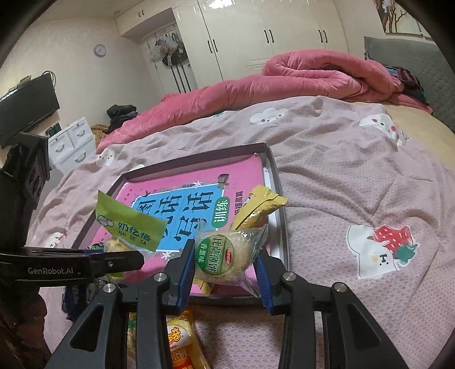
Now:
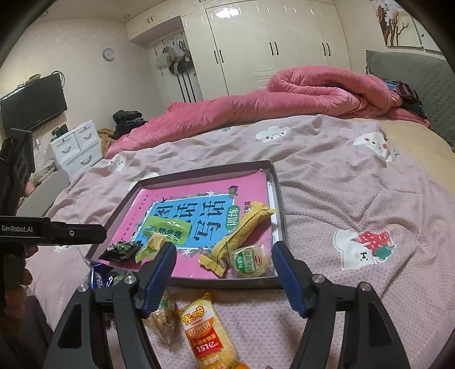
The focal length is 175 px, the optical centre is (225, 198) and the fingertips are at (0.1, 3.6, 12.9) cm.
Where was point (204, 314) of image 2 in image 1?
[180, 340]
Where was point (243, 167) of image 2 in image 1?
[235, 151]
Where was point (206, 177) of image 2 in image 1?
[194, 166]
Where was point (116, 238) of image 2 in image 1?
[97, 238]
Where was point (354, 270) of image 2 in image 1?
[374, 281]
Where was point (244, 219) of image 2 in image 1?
[242, 213]
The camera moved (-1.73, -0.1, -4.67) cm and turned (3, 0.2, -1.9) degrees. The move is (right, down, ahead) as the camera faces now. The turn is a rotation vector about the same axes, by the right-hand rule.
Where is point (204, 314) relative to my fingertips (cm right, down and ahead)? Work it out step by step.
In image 1: (180, 340)
Lens distortion: too large to triangulate
Depth by eye: about 13.5 cm
Right of the camera: about -1.9 cm
Down from the camera: about 10.8 cm
Offset = (right, down, depth) - fingertips = (-1.9, 10.8, 13.5) - (0.1, 3.6, 12.9) = (-2.0, 7.2, 0.6) cm
Between the fingers? no
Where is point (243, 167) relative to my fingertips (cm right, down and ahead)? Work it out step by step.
In image 1: (235, 151)
Lens distortion: small
Without the rotation = (235, 151) rotated by (-3, -0.2, 1.9) degrees = (236, 161)
Disparity in x = 236 - 243 = -7 px, too small to triangulate
Depth by eye: about 32.9 cm
Right of the camera: about 3.4 cm
Down from the camera: about -6.0 cm
Offset = (right, down, depth) - fingertips = (3.4, -6.0, 32.9) - (0.1, 3.6, 12.9) = (3.3, -9.6, 20.0) cm
Between the fingers? no
